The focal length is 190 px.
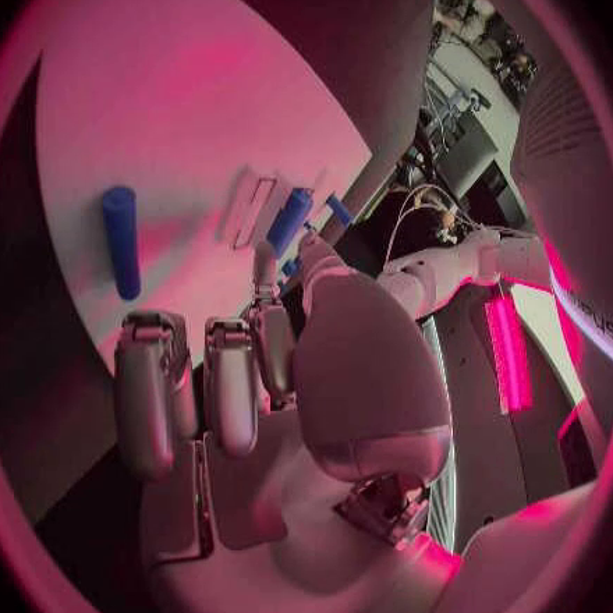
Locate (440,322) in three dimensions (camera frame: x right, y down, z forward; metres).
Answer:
(2.296, 0.232, 2.726)

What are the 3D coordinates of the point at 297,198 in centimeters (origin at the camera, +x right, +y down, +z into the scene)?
(-0.7, -7.0, 14.1)

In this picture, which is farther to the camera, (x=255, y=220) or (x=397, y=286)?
(x=397, y=286)

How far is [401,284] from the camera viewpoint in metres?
0.327

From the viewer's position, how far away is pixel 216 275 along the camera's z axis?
0.167m

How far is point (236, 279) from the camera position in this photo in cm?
21.1

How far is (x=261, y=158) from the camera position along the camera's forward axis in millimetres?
109

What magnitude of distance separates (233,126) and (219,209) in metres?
0.049

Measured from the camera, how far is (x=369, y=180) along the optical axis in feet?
1.388

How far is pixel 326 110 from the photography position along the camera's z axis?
119mm

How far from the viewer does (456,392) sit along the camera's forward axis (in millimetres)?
1747

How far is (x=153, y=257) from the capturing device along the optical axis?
0.291 feet

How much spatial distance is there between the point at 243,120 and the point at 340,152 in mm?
151

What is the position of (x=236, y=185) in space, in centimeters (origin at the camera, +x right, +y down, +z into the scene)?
(-4.7, -6.5, 11.0)

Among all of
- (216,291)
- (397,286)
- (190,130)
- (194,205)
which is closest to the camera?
(190,130)

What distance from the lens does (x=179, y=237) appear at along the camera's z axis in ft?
0.321

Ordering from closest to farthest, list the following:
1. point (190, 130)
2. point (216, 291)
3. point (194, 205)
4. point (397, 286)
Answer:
point (190, 130) → point (194, 205) → point (216, 291) → point (397, 286)

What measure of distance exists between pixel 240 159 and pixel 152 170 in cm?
5.4

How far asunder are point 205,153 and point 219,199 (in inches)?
1.30

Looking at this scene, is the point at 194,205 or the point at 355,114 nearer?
the point at 194,205

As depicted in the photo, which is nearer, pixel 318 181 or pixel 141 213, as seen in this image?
pixel 141 213

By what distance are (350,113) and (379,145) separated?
0.189 meters

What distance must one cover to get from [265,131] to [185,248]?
0.082 meters
